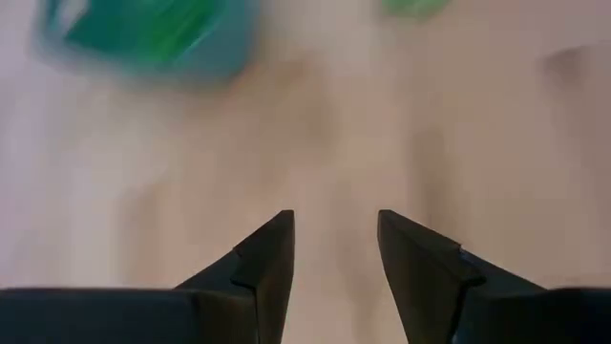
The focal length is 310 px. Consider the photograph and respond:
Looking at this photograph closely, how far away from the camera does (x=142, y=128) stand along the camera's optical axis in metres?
0.27

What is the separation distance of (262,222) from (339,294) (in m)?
0.07

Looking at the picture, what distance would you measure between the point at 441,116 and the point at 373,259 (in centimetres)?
10.4

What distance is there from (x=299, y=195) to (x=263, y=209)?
0.03 metres

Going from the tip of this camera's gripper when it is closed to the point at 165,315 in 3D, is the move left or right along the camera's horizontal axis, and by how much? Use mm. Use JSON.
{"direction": "left", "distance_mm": 27}

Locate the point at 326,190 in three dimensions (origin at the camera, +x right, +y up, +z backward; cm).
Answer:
(1.2, -1.1, -21.5)

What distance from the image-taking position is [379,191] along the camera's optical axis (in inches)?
8.11

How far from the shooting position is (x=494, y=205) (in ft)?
0.61

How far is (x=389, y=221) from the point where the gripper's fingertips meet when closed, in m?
0.02

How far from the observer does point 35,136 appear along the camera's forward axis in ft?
0.97

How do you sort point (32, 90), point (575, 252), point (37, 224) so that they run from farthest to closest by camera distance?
point (32, 90) → point (37, 224) → point (575, 252)

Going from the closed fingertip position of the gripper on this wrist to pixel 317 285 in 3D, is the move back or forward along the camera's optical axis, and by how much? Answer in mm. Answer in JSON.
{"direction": "forward", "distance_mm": 96}

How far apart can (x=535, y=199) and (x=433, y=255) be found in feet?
0.51

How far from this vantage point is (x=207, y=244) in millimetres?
231

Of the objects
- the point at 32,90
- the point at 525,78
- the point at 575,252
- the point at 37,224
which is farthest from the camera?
the point at 32,90

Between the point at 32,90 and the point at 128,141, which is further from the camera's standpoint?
the point at 32,90

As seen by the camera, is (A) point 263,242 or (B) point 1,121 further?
(B) point 1,121

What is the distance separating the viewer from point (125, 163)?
0.26 meters

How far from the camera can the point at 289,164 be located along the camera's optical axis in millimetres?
225

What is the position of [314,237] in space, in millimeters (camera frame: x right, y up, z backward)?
(4, -43, -212)

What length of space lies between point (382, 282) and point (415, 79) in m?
0.14

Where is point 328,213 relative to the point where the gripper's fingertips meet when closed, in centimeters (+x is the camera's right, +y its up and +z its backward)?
(0.4, -0.7, -10.3)

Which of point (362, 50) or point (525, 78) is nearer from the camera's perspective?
point (525, 78)

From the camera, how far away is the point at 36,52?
12.50 inches

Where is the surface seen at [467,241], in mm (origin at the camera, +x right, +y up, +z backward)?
(97, -41, -188)

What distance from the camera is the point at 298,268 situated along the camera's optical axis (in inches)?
8.30

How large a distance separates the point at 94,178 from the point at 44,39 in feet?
0.57
